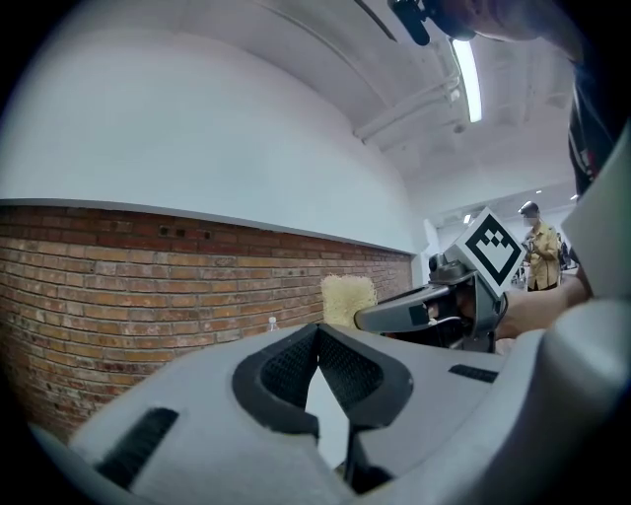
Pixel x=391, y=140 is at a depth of 196.5 centimeters.
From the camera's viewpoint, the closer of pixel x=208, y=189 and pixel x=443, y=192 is pixel x=208, y=189.
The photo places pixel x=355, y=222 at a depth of 118.1 centimeters.
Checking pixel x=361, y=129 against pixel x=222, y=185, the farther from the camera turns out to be pixel x=361, y=129.
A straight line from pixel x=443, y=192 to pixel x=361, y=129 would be 223.1 centimeters long.
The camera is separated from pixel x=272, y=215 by 68.8 centimeters.
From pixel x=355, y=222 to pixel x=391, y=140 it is 204.3 centimeters.
